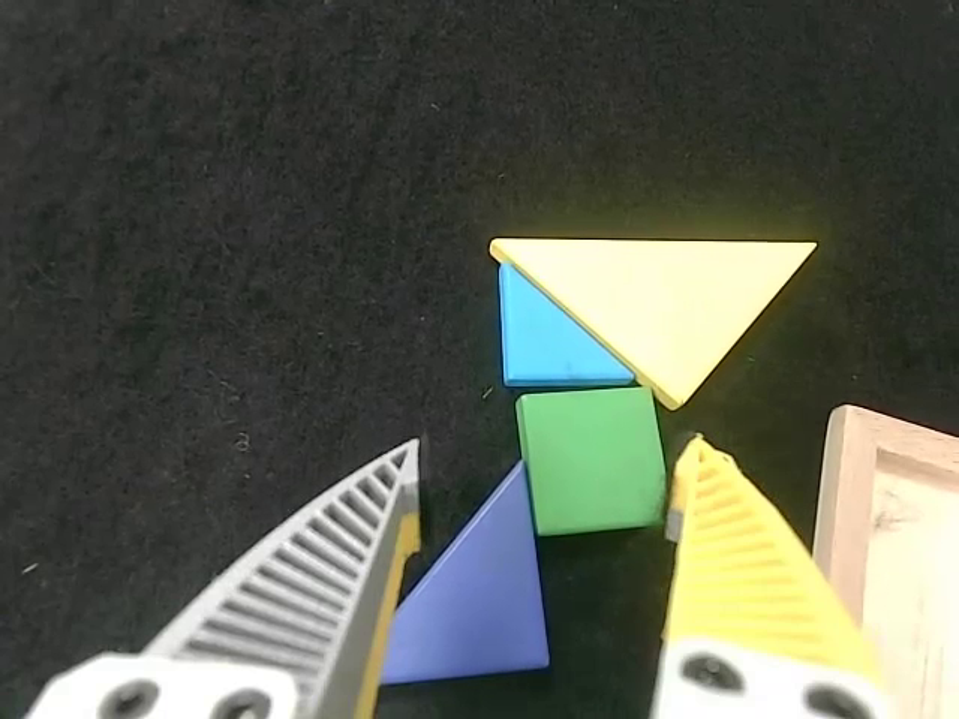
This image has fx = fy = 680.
What would you say the width of the green square at (589,457) is? I need it in meters.
=> roughly 0.036m
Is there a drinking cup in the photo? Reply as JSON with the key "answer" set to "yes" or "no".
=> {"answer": "no"}
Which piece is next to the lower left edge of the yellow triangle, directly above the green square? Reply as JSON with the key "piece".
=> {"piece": "light blue triangle"}
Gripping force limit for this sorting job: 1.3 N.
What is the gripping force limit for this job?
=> 1.3 N
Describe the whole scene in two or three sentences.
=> Flat, colourful geometric pieces lie on a dark, fuzzy surface: a yellow triangle, a light blue triangle, a green square and a darker blue-purple triangle. Two ribbed gripper fingers, one grey and one yellow, reach in from the bottom. Part of a light wooden tray or frame shows at the lower right.
